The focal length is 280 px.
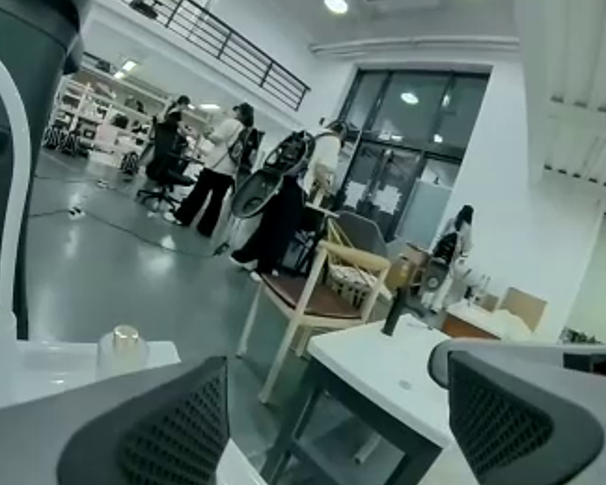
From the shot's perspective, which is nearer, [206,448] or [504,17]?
[206,448]

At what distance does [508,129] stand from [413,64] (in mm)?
2558

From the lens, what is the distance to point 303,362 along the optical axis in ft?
4.742

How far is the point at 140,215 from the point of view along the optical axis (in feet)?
9.209

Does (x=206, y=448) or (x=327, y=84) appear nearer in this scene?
(x=206, y=448)

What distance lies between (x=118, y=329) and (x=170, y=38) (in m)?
5.775

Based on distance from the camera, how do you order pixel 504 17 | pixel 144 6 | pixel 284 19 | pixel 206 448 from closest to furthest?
1. pixel 206 448
2. pixel 504 17
3. pixel 144 6
4. pixel 284 19

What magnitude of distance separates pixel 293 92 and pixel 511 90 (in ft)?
15.822

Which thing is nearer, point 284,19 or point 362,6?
point 362,6

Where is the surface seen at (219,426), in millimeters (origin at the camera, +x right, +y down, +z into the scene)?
(-27, 57, 80)

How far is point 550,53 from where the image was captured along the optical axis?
4.265 ft

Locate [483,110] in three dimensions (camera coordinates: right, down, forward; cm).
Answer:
(302.9, -223.1, 386.8)

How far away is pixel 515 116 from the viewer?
3.517 metres

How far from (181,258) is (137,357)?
2046 millimetres

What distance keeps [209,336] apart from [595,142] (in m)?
3.986

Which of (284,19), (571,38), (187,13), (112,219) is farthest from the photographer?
(284,19)

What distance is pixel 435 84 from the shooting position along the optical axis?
479.3cm

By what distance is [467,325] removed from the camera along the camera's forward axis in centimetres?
158.7

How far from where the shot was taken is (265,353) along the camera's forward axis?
1.428 m

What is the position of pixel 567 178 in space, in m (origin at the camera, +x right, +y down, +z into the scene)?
(3.860, -0.901, 3.001)

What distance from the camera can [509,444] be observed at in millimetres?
50

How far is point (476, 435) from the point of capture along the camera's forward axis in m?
0.066

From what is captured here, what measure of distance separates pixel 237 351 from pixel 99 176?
3.533 m
